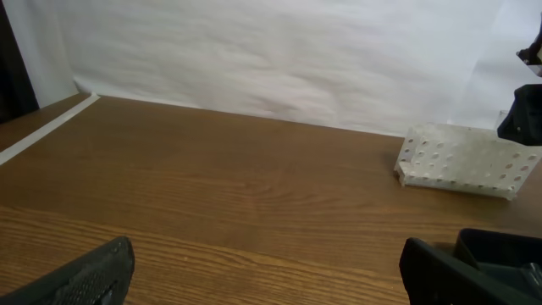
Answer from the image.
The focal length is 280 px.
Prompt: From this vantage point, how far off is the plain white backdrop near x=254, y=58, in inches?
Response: ~22.9 in

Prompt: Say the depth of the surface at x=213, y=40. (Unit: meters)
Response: ~0.576 m

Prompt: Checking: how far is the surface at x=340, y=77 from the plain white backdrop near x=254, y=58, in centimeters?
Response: ~18.4 cm

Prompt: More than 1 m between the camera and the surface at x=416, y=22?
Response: no

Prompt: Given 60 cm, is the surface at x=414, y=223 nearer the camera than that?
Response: yes

